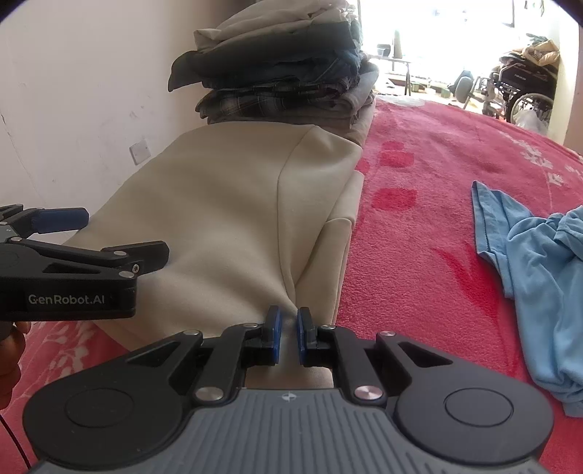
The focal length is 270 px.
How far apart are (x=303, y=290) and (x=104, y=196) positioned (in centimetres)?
101.8

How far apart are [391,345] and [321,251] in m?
0.11

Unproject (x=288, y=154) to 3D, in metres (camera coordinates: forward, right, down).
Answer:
(0.239, -0.003, -0.088)

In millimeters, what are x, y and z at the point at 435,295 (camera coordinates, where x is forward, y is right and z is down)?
(178, 105, 32)

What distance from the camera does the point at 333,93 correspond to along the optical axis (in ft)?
0.93

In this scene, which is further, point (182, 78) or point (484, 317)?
point (182, 78)

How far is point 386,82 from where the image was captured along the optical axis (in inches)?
84.27

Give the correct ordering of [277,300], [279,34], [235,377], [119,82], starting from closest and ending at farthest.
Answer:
[235,377] → [277,300] → [279,34] → [119,82]

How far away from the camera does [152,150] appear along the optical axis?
990mm

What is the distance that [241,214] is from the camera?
188 mm

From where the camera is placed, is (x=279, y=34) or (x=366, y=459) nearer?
(x=366, y=459)

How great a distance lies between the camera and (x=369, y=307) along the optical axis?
178 millimetres

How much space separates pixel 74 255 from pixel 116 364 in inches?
2.69

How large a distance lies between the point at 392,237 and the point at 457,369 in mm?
172

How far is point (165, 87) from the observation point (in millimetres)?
922

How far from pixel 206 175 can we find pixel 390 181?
7.58 inches

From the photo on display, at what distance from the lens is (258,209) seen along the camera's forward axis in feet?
0.62

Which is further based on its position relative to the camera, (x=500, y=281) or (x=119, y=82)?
(x=119, y=82)

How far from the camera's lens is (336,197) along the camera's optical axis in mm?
208

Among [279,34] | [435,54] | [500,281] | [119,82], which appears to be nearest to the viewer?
[500,281]

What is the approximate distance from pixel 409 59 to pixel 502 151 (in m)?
1.65

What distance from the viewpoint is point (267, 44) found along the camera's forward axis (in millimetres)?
255

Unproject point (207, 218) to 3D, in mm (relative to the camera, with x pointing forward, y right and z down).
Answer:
(184, -58, -23)
